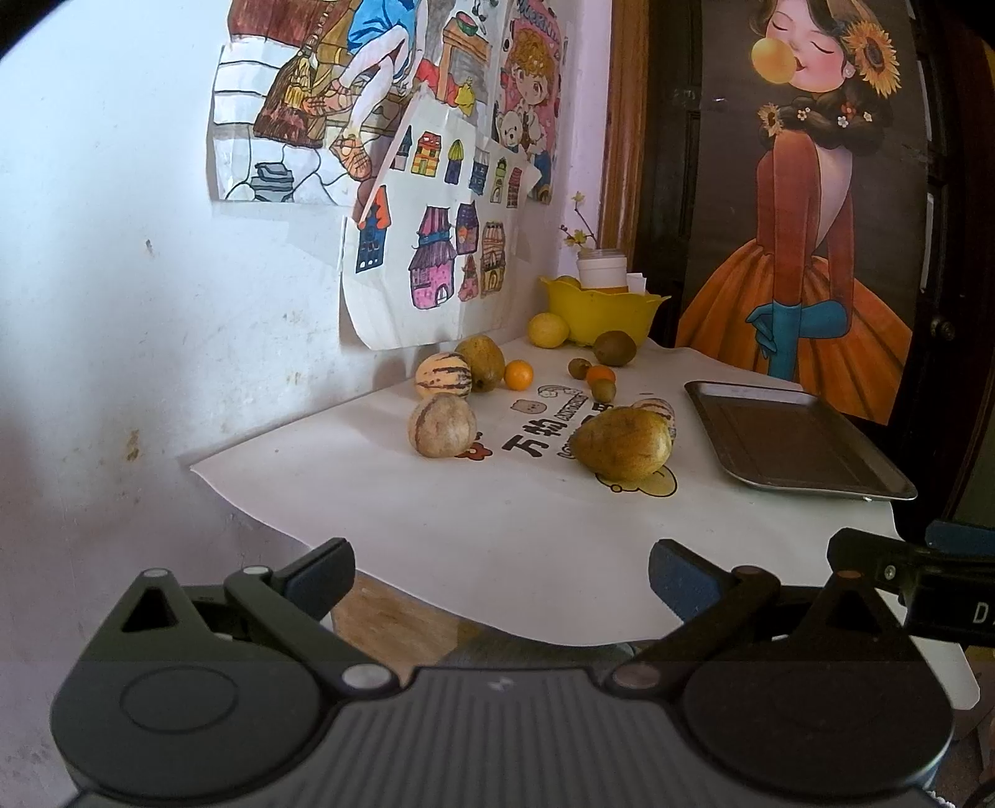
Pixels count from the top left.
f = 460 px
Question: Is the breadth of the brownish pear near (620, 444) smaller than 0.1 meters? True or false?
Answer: true

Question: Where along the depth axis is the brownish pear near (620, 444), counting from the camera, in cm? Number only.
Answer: 29.7

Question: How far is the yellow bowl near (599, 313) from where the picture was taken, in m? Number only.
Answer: 0.675

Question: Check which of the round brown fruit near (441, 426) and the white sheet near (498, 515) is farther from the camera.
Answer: round brown fruit

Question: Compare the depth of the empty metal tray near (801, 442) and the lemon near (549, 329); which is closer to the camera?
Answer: empty metal tray

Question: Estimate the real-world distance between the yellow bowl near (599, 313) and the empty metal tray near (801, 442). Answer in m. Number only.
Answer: 0.362

